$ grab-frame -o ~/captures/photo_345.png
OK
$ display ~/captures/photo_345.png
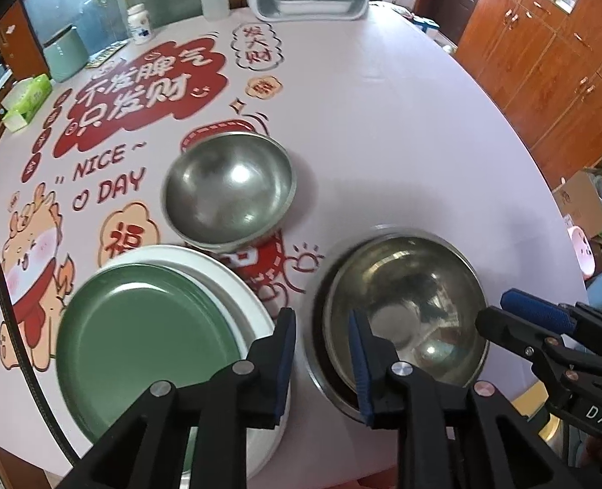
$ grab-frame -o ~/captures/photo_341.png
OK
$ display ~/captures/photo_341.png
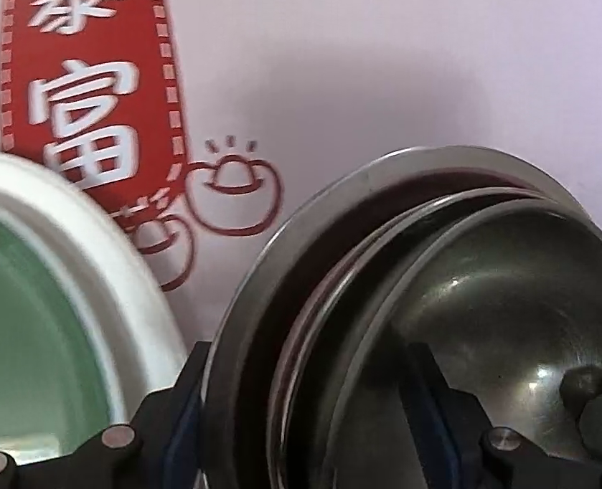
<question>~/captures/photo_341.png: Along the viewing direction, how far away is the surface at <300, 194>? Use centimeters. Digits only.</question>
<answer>19.8</answer>
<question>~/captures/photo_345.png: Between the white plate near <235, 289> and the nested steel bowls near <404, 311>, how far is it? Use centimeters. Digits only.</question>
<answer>13.3</answer>
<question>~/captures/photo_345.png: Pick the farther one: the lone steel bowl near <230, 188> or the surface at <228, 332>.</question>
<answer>lone steel bowl near <230, 188></answer>
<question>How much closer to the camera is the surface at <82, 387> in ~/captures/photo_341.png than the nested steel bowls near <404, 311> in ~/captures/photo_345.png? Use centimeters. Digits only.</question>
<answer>4.8</answer>
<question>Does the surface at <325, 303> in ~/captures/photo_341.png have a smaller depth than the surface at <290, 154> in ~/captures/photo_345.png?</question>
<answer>Yes.</answer>
